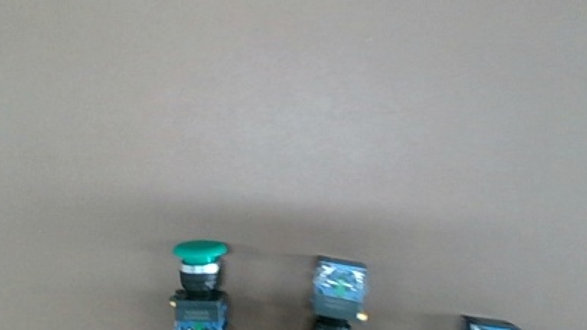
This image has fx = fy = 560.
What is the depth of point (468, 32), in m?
0.408
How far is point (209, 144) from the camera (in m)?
0.421
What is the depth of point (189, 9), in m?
0.422
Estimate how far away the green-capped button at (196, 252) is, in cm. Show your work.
Real size ≈ 3.8 cm
Edge pixels: (173, 252), (227, 252)
Size in the image = 227 − 173 = 54 px
Depth = focal length × real size / size in the image = 560 × 3.8 / 54 = 39.4 cm
